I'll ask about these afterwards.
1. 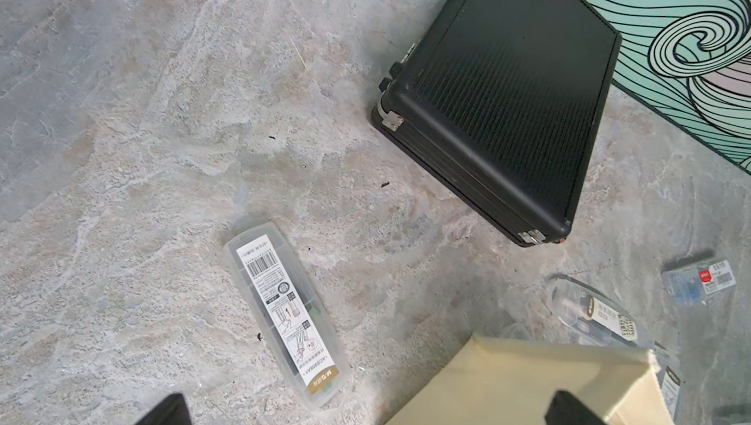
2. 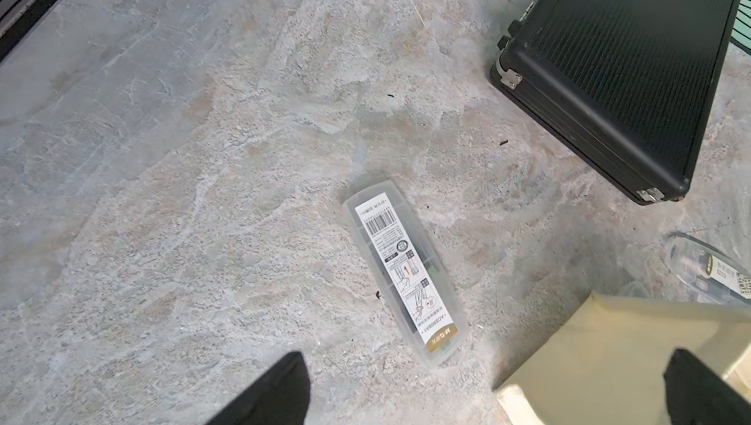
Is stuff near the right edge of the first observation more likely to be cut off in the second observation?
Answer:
yes
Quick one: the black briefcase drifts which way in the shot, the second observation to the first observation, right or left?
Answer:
left
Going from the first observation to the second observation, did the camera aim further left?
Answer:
yes
